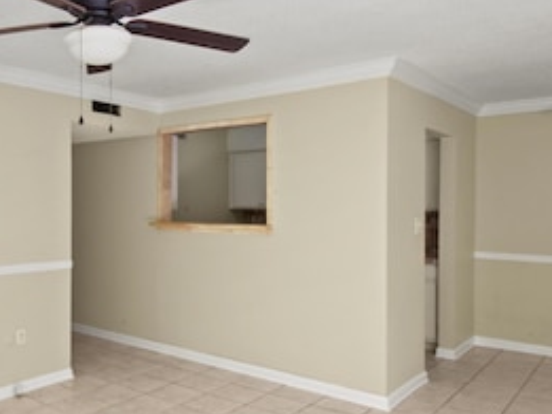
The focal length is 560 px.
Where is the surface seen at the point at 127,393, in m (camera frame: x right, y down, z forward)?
(-1.19, 1.51, 4.26)

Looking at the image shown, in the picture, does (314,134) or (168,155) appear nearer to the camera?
(314,134)

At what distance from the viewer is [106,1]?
2147 mm

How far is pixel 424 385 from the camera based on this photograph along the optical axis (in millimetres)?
5050

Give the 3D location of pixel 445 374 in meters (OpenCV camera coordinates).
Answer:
(1.45, 1.55, 5.47)

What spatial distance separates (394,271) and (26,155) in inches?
117

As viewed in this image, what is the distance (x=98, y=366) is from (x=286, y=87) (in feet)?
9.74

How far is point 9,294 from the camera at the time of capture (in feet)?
13.0

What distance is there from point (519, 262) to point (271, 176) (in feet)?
9.97

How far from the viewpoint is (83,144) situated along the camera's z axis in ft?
20.4

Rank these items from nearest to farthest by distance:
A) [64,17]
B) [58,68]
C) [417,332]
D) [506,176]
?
[64,17] → [58,68] → [417,332] → [506,176]

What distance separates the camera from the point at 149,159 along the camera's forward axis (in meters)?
5.71

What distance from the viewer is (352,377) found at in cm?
449

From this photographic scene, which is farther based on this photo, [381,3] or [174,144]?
[174,144]

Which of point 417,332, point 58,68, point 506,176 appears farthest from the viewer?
point 506,176

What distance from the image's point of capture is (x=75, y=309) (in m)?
6.29

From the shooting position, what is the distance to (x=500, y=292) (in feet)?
21.6

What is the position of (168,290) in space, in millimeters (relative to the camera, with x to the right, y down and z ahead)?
(-1103, 846, 5533)

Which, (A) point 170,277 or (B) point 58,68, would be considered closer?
(B) point 58,68

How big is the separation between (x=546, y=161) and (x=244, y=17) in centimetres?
420

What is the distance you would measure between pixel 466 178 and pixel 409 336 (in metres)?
2.21

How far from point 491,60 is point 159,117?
9.15 feet

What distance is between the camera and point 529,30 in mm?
3916
